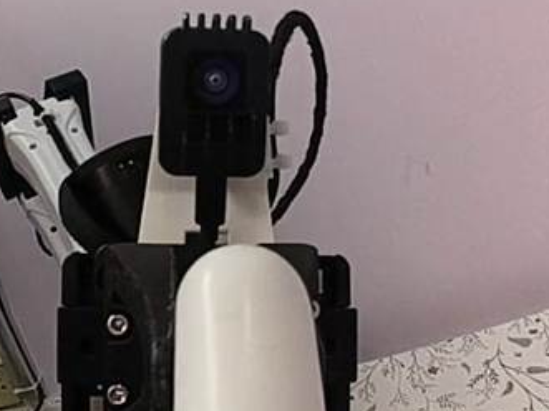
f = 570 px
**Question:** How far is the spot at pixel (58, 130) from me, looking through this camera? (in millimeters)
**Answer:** 401 mm

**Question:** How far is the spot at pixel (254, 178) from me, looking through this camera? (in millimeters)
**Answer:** 204 mm

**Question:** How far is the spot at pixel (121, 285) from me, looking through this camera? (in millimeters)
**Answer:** 150 mm

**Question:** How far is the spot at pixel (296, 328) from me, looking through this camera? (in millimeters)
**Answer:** 87 mm

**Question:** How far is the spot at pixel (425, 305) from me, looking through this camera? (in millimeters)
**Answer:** 726 mm

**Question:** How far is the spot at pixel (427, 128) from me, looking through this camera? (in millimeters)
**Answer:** 658 mm

